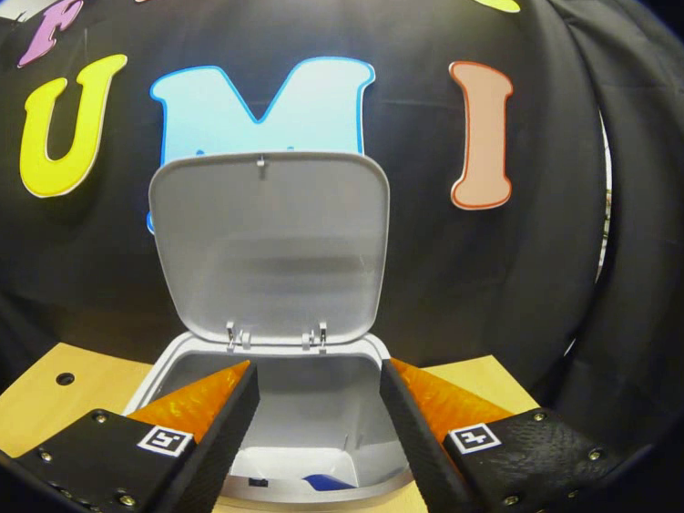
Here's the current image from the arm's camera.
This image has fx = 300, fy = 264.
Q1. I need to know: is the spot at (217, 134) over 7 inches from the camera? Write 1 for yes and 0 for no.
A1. 1

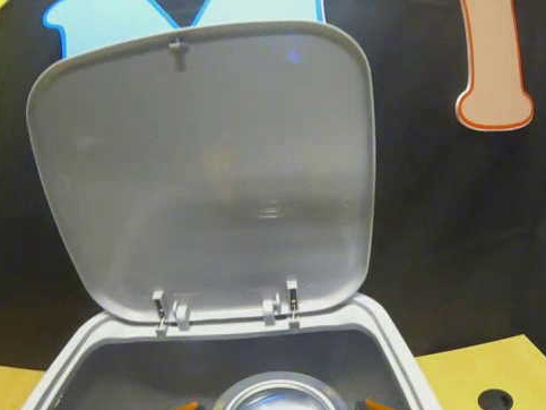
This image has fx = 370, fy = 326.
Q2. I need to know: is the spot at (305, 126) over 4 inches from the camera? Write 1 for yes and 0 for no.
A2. 1

